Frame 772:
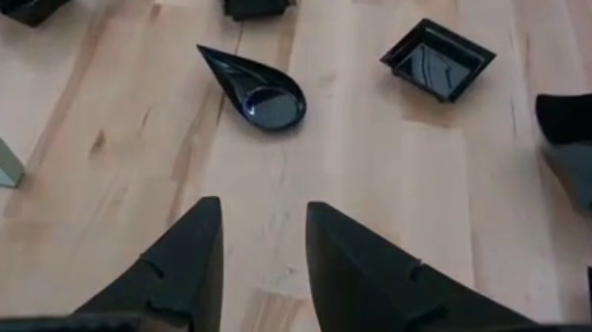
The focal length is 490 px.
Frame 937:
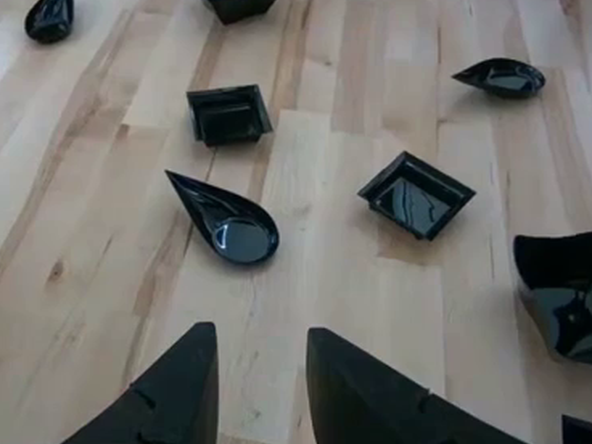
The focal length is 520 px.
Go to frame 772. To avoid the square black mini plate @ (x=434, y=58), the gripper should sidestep left.
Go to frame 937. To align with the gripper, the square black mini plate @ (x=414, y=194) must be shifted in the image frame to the left.
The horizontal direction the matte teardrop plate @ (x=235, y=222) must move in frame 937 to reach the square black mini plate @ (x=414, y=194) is right.
